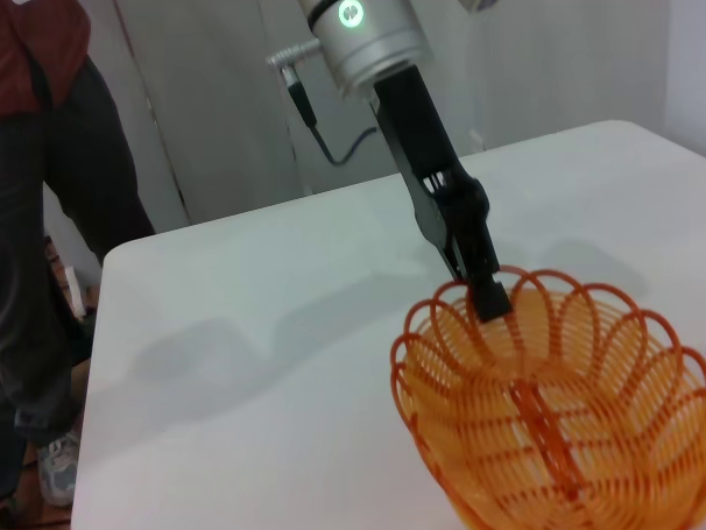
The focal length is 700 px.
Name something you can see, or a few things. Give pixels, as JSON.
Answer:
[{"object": "basket", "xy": [562, 417]}]

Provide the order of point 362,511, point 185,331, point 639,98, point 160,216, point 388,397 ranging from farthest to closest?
point 160,216 → point 639,98 → point 185,331 → point 388,397 → point 362,511

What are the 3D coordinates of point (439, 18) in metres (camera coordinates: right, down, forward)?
(0.182, -0.518, 1.488)

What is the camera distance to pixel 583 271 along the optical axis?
58.3 cm

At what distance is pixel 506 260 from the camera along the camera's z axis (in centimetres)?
61.3

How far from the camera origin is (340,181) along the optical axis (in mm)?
1733

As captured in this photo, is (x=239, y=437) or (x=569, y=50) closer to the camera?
(x=239, y=437)

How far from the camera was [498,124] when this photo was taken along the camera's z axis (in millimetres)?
1344

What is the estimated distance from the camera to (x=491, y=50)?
50.83 inches

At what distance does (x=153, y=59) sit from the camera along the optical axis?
1520 millimetres

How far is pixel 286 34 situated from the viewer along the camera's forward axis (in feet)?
4.995

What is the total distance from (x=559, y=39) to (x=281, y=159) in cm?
80.3

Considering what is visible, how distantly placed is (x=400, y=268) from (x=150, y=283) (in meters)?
0.233

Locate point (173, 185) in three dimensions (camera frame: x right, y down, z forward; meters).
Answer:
(-0.427, -0.188, 1.685)

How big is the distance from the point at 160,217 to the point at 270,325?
1239 millimetres

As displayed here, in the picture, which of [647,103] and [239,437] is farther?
[647,103]

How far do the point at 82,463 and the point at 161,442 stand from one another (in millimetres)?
52

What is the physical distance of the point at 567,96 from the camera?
106.7 cm
